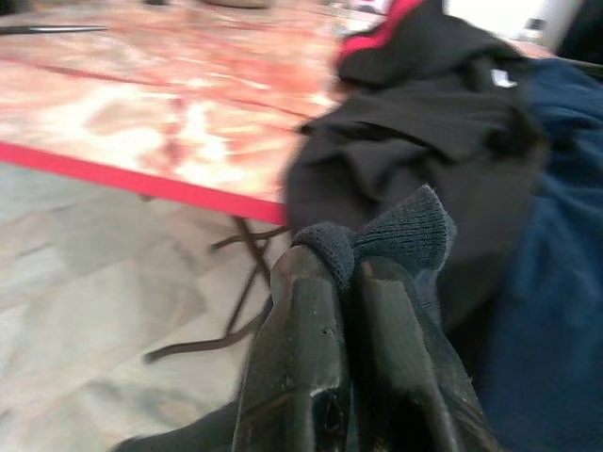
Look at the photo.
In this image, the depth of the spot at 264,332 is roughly 7 cm.
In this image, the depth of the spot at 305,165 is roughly 25 cm.
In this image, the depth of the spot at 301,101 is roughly 38 cm.
